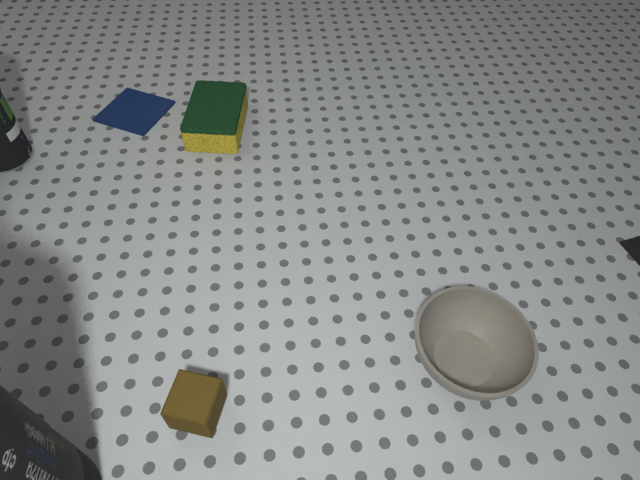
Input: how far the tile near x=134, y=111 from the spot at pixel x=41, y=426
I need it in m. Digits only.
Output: 0.414
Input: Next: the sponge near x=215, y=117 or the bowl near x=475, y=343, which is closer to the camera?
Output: bowl
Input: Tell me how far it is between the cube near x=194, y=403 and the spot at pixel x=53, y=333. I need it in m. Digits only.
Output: 0.153
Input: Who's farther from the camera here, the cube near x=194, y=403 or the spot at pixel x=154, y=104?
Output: spot at pixel x=154, y=104
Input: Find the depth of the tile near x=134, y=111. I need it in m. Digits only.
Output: 0.579
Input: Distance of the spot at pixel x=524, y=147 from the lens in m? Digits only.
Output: 0.569
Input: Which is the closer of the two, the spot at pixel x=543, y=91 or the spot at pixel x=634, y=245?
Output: spot at pixel x=634, y=245
